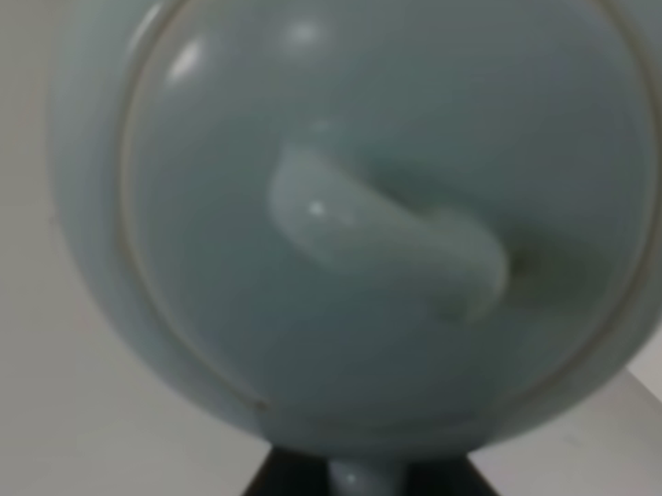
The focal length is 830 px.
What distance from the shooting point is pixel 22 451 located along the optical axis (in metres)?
0.338

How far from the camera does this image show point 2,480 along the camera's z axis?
336 mm

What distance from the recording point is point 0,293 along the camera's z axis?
32.8cm

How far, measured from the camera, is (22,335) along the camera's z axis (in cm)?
33.3

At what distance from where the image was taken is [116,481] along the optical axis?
0.352 meters

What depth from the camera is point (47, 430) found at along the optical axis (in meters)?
0.340

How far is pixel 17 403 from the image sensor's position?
33.5cm

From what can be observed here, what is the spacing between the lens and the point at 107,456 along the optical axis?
35.0cm
